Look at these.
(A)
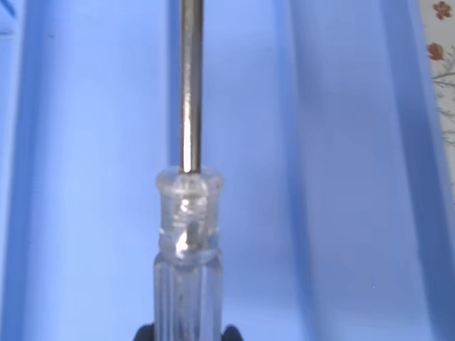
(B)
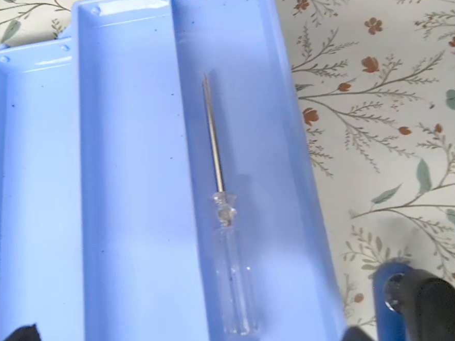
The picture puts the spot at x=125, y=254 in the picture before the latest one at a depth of nineteen centimetres.
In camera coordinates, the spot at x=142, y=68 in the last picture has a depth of twenty-two centimetres.
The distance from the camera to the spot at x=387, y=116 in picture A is nineteen centimetres.
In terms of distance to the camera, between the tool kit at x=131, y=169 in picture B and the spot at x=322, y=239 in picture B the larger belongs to the tool kit at x=131, y=169 in picture B.
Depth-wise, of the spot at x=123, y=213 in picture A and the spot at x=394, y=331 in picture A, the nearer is the spot at x=394, y=331 in picture A.
